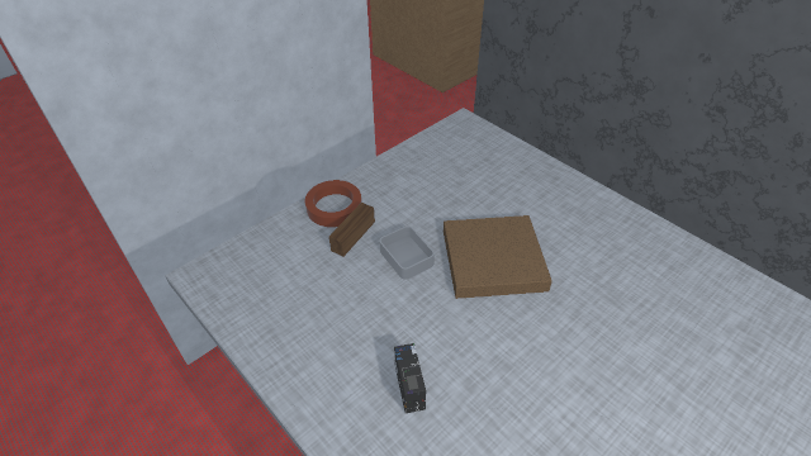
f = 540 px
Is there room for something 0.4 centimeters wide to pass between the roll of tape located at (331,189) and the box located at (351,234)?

yes

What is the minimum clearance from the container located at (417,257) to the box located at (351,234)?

4.6 centimeters

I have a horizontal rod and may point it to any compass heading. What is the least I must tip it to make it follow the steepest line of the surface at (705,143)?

90 deg

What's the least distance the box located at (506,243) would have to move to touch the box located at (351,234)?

13.0 centimeters

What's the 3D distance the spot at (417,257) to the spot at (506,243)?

15.6 centimeters

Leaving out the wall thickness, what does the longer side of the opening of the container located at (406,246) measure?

8.1 centimeters

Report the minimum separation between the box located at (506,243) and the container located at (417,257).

2.6 centimeters

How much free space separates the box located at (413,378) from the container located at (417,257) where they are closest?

16.2 centimeters

